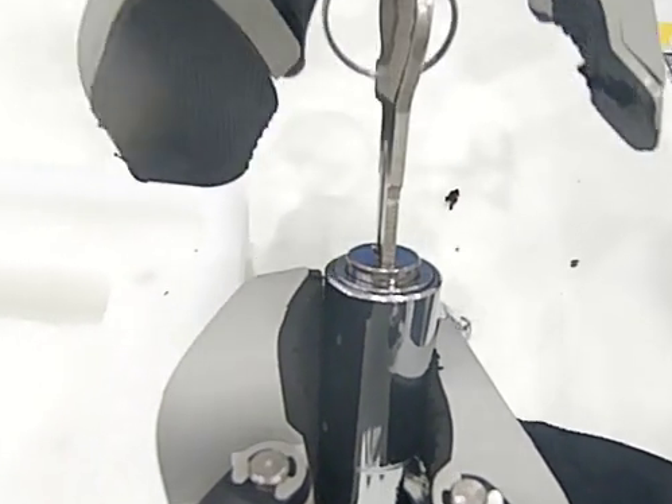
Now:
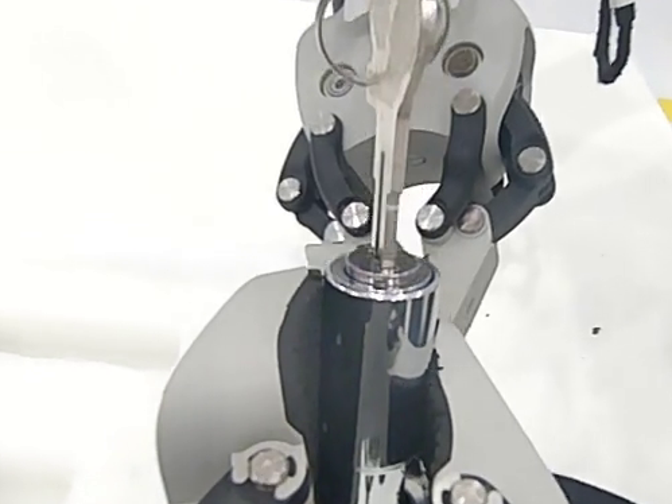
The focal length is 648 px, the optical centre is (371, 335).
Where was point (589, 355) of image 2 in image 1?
[568, 289]
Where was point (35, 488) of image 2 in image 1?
out of view
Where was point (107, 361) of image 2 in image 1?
[25, 315]
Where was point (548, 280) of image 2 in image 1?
[522, 209]
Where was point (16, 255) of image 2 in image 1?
out of view
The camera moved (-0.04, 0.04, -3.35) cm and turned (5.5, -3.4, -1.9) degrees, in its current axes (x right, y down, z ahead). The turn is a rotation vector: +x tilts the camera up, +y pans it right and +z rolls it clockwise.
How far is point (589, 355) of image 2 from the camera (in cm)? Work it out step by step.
Match in image 1: (568, 289)
Lens distortion: small
Without the rotation = (568, 289) rotated by (-5.5, 3.4, 1.9) degrees = (611, 358)
Parallax in x = 611 - 589 = 22 px
Pixels from centre = 611 - 371 = 240 px
Depth = (focal length * move right - pixels from centre * move ahead) / parallax = (648 * (-0.04) - 240 * (-3.35)) / 22 = (-25.92 - (-804)) / 22 = 778.08 / 22 = 35.4 cm
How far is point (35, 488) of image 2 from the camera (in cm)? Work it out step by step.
Match in image 1: out of view, so can't triangulate
Depth ≈ 25.0 cm
